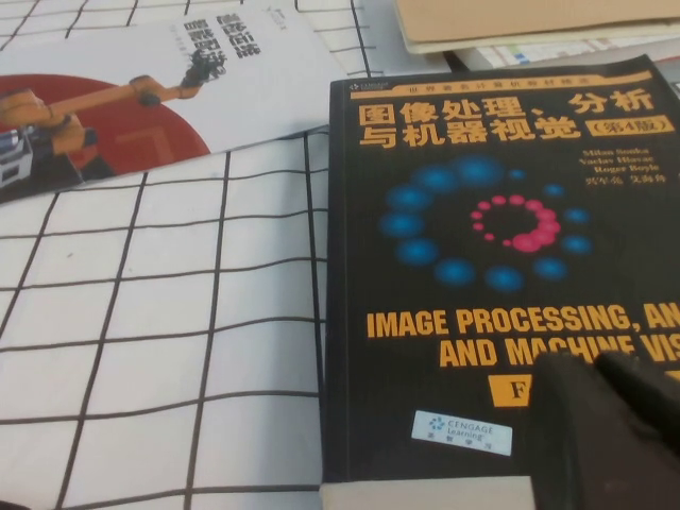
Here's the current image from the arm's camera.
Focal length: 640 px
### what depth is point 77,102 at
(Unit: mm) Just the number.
441

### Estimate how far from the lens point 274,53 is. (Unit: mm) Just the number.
482

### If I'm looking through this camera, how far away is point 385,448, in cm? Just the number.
20.5

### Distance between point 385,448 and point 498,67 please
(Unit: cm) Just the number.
29.3

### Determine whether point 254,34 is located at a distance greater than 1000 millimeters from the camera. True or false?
False.

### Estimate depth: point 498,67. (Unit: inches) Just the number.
16.3

